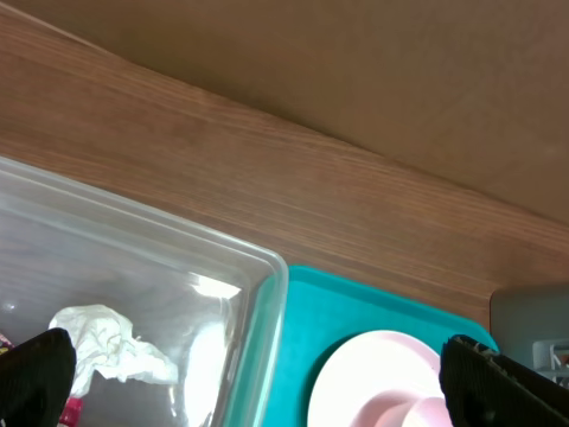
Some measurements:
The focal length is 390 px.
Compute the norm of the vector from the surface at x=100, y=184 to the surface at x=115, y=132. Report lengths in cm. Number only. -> 7
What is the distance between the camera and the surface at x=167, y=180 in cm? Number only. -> 43
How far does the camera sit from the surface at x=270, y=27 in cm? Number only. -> 39
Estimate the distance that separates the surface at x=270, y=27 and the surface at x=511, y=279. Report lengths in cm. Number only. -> 45
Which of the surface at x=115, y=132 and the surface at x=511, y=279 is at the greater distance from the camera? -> surface at x=511, y=279
